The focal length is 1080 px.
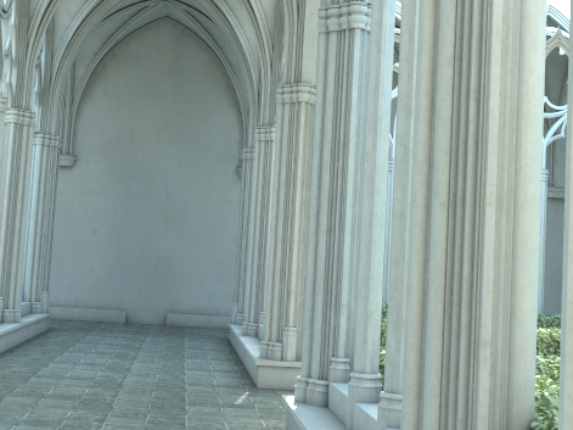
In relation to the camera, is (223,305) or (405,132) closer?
(405,132)

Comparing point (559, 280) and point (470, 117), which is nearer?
point (470, 117)

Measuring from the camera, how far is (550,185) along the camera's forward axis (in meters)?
28.0

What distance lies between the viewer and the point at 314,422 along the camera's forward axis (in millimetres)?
8811

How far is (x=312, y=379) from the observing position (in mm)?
9956

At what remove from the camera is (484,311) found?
524 centimetres

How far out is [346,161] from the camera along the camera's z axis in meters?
9.92

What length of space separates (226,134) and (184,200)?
1992 mm

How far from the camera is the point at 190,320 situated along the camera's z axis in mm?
26971

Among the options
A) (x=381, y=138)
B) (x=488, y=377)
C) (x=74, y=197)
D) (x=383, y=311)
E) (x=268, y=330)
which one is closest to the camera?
(x=488, y=377)

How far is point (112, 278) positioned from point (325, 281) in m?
17.7

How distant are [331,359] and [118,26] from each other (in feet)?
58.7

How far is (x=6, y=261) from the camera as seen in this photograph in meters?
18.7

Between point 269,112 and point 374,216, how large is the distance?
11.1m

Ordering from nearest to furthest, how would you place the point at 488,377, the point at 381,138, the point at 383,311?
1. the point at 488,377
2. the point at 381,138
3. the point at 383,311

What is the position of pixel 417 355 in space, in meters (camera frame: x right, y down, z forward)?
(0.66, 0.70, 5.49)

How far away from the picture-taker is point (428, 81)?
5.56 meters

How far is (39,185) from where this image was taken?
22.2 meters

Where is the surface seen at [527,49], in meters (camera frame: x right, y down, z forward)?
(1.24, -0.85, 5.53)

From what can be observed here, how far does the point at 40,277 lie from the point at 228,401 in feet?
34.6

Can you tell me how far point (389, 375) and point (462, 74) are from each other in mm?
2489

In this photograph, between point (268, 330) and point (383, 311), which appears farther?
point (383, 311)

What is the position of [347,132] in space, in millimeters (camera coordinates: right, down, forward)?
(560, -764, 9932)
